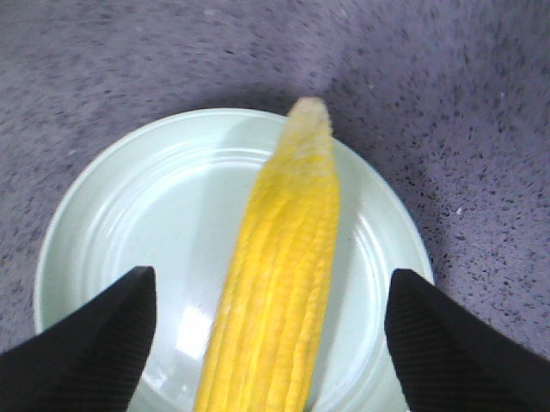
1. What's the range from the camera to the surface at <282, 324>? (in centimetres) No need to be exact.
17
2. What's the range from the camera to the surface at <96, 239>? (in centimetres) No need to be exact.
23
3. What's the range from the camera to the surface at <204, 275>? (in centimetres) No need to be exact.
23
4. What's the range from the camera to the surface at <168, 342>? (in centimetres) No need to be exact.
23
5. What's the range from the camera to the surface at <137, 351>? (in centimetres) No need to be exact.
11
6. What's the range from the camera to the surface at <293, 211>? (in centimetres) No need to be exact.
17
